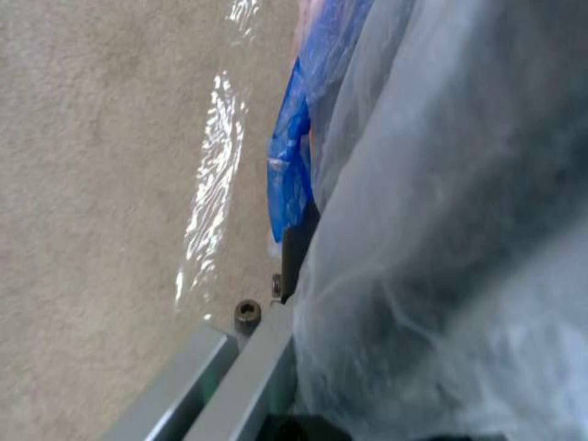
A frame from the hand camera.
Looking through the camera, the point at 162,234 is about 33.6 cm away.
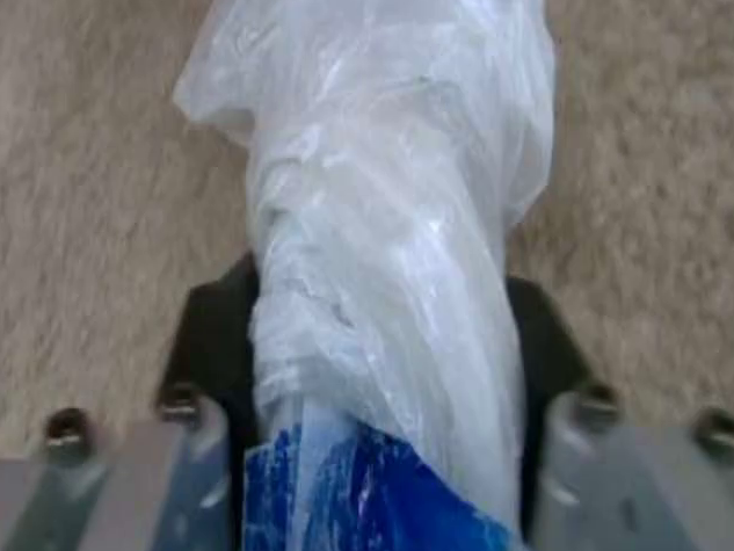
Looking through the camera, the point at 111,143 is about 14.1 cm away.
